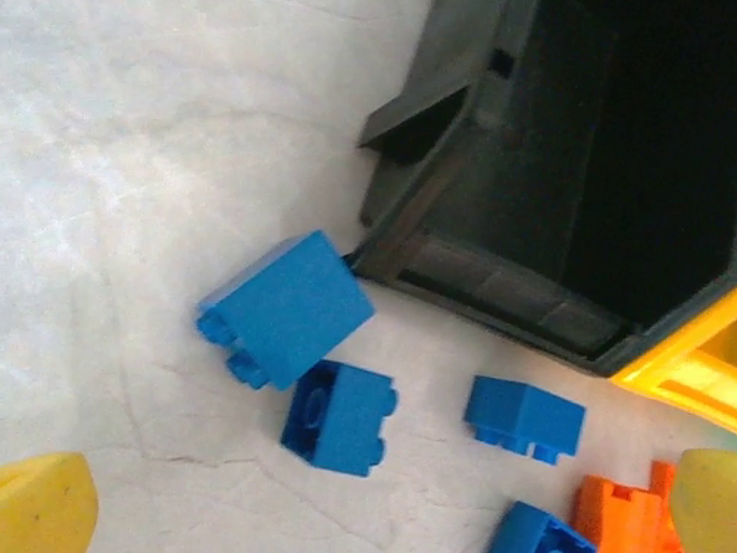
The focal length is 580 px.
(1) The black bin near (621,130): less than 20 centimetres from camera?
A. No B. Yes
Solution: A
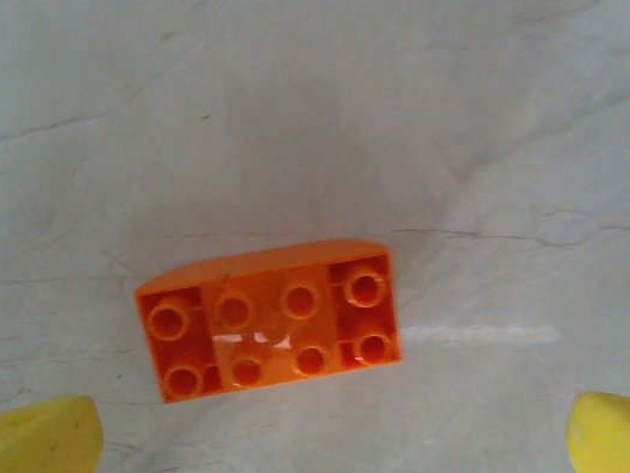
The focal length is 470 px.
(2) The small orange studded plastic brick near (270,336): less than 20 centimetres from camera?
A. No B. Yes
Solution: B
